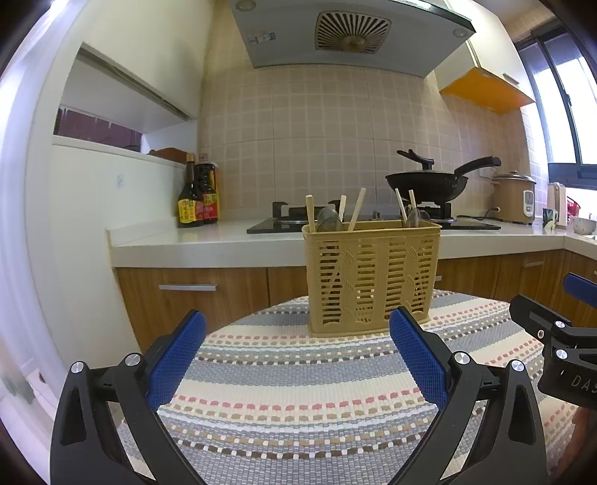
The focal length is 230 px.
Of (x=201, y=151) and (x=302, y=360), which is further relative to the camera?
(x=201, y=151)

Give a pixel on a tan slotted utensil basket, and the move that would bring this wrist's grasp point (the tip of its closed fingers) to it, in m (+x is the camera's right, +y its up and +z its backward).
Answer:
(371, 276), offset (0.092, -0.002, -0.145)

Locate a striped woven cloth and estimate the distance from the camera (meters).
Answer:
(299,388), 0.207 meters

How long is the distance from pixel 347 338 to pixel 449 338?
0.480 ft

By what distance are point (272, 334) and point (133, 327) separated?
0.452 m

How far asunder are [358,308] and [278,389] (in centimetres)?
14.5

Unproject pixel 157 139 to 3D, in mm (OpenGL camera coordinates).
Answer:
(-701, 537, -892)

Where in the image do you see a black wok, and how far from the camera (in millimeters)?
[429,183], 600 millimeters

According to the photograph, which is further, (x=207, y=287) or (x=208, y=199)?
(x=208, y=199)

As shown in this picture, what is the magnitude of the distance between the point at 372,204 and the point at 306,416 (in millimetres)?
943

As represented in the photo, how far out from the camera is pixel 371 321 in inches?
11.45

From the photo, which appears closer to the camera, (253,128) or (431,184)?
(431,184)

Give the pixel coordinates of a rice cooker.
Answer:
[513,198]

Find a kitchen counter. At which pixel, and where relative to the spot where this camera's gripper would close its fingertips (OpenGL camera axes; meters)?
(209, 243), offset (-0.168, 0.043, -0.282)

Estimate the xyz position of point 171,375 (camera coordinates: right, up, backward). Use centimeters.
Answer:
(-5.1, -5.1, -7.1)

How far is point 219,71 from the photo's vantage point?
852 millimetres

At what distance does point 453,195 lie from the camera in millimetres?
613

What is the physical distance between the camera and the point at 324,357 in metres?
0.255

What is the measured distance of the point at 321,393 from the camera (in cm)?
19.9

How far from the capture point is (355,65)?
841mm

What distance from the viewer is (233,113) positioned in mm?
905

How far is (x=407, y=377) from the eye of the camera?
0.200 m
